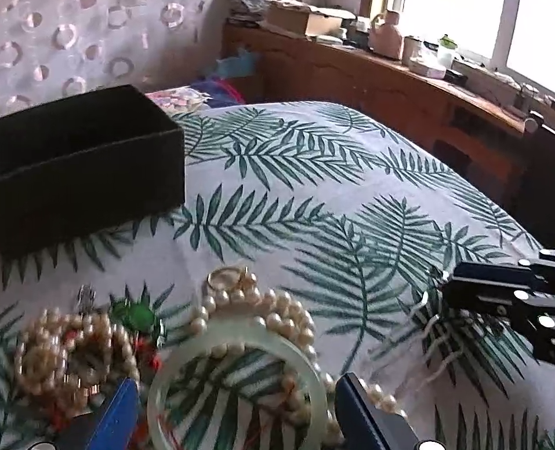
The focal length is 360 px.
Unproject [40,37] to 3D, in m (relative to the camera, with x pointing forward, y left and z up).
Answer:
(1.391, 1.173, 1.067)

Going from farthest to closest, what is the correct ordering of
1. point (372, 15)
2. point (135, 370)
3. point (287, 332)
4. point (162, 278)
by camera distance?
point (372, 15)
point (162, 278)
point (287, 332)
point (135, 370)

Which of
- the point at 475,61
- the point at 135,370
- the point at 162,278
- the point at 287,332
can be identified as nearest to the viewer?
the point at 135,370

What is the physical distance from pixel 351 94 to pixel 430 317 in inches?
57.44

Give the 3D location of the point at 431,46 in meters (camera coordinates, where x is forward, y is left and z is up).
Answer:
(1.471, -0.755, 0.897)

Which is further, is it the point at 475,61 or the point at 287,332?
the point at 475,61

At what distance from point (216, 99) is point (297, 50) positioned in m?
0.62

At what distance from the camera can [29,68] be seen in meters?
1.44

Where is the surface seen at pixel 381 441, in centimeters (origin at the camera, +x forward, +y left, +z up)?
(7.5, -2.8, -5.3)

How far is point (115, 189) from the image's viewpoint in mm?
195

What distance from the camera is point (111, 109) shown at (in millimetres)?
272

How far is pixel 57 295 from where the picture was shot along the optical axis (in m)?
0.16

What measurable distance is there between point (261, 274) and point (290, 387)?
7.1 cm

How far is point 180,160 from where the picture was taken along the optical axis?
0.694ft

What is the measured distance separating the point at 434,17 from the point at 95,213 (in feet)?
6.50

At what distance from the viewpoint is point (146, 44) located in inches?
70.37

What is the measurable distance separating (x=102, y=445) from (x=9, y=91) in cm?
208.2

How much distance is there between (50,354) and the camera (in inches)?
4.84

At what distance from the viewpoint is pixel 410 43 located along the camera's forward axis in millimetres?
1385

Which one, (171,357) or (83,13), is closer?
(171,357)

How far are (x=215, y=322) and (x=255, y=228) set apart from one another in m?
0.08

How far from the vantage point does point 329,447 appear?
12.2 centimetres

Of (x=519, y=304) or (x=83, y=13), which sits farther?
(x=83, y=13)
